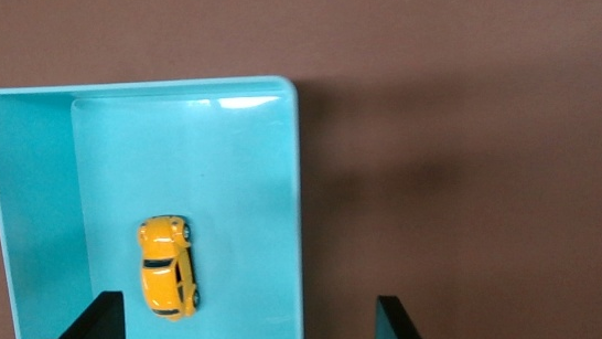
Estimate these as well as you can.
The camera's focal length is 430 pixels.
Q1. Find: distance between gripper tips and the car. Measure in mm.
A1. ~260 millimeters.

